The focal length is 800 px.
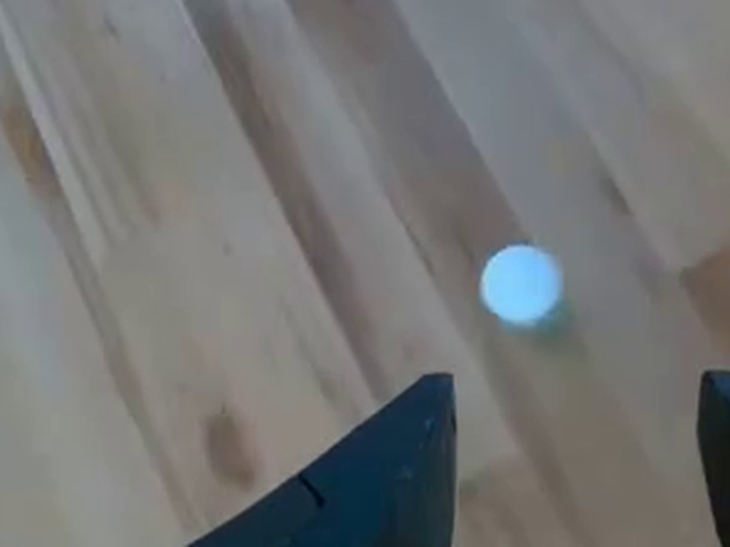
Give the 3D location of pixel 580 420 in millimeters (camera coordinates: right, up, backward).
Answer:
(86, -59, -310)

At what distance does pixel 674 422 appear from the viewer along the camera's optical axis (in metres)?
0.299

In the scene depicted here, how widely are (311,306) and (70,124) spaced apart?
15.3 cm

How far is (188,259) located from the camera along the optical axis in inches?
14.73

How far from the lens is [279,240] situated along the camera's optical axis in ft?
1.192

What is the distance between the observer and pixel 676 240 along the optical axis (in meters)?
0.312

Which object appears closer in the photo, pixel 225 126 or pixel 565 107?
pixel 565 107

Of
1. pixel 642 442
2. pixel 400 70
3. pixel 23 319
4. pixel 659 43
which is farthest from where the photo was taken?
pixel 23 319

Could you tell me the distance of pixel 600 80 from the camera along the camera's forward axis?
335 mm

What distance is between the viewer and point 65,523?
364 millimetres

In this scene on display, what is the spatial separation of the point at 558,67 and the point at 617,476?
176 millimetres

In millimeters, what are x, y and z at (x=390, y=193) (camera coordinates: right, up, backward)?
(13, 35, -353)

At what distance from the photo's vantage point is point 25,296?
39.4 centimetres

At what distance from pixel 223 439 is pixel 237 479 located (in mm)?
18

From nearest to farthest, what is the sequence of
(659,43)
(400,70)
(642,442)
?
(642,442) → (659,43) → (400,70)

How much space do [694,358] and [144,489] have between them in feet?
0.769

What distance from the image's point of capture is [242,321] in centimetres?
36.0

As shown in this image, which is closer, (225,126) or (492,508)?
(492,508)

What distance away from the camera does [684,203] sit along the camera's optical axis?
314 millimetres

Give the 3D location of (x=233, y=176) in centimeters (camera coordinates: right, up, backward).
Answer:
(-5.7, 4.4, -37.7)

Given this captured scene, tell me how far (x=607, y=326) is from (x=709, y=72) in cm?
11.8

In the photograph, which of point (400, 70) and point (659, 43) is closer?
point (659, 43)

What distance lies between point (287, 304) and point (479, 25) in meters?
0.150
